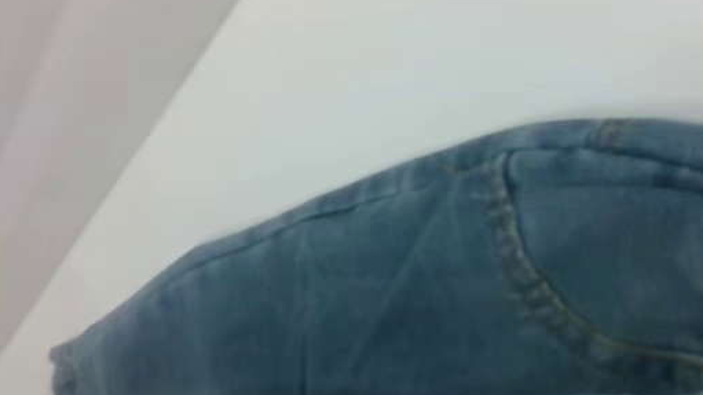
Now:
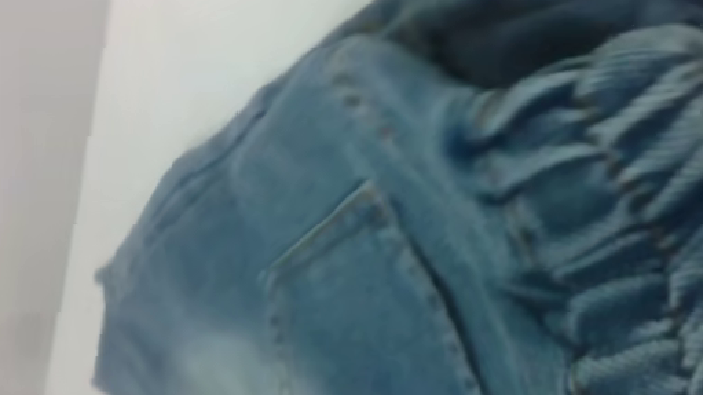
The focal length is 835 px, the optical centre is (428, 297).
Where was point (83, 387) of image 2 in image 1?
out of view
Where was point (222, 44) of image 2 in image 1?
[246, 171]
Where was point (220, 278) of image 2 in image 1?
[193, 361]
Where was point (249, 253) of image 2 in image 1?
[231, 340]
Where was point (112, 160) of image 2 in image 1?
[90, 256]
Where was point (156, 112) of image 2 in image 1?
[157, 218]
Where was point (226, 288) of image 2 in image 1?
[196, 371]
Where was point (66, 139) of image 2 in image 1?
[46, 232]
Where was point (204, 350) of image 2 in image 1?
out of view
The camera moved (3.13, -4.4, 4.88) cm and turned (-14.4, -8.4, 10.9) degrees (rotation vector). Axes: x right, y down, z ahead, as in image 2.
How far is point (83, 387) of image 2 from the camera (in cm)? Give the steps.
In image 1: out of view, so can't triangulate
Estimated depth ~ 68.3 cm
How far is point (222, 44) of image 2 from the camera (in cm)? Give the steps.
In image 1: (246, 171)
Lens distortion: small
With the camera's turn undone = (246, 171) rotated by (14.4, 8.4, -10.9) degrees = (321, -22)
Disparity in x = 321 - 222 = 99 px
Pixels from centre = 321 - 428 = -107 px
Depth = (focal length * move right - pixels from centre * move ahead) / disparity = (835 * 3.13 - (-107) * 4.88) / 99 = (2613.55 - (-522.16)) / 99 = 3135.71 / 99 = 31.7 cm
